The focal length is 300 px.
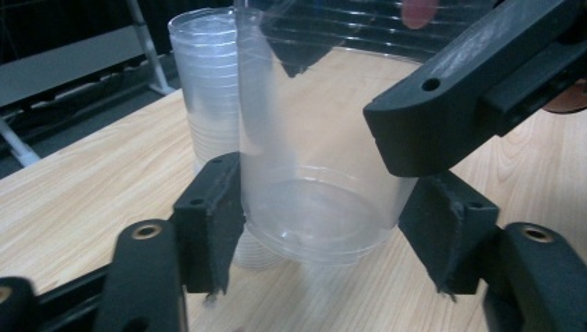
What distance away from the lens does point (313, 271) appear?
244 mm

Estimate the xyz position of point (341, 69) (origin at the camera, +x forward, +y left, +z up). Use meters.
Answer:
(0.065, -0.010, 0.021)

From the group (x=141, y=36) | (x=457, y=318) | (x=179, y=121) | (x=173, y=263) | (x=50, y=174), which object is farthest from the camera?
(x=141, y=36)

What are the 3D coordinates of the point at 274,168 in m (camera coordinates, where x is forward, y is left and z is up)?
(0.086, 0.005, 0.000)

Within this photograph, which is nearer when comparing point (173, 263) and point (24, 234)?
point (173, 263)

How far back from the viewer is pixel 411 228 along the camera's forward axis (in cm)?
10.0

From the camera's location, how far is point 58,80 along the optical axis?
54.82 inches

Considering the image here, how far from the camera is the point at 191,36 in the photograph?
0.472 ft

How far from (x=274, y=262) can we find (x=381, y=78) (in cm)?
20.9

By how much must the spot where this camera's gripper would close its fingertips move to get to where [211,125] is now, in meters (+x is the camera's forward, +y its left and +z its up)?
(0.054, 0.056, 0.031)

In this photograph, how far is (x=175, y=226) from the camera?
0.241 feet

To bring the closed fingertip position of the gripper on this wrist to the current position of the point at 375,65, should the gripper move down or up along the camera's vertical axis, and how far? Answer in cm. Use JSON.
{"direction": "up", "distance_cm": 2.9}

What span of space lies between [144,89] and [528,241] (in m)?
2.082

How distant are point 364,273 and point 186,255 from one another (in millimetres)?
197

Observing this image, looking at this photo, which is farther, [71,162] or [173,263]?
[71,162]

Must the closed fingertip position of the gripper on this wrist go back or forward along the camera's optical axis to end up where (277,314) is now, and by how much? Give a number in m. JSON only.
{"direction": "forward", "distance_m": 0.107}

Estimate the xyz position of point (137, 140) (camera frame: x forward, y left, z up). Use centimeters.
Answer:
(40.0, 20.8, 3.5)

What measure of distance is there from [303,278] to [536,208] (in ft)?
0.756

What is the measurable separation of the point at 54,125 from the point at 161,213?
5.678 feet

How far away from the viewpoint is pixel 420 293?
0.742 feet

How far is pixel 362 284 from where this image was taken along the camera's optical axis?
23.4 centimetres

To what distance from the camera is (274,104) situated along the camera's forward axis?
2.95 inches

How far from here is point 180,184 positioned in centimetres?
33.1

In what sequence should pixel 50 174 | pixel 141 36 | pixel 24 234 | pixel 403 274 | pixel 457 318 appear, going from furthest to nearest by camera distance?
pixel 141 36
pixel 50 174
pixel 24 234
pixel 403 274
pixel 457 318

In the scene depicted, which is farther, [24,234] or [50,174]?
[50,174]

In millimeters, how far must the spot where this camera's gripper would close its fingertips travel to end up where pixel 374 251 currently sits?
167
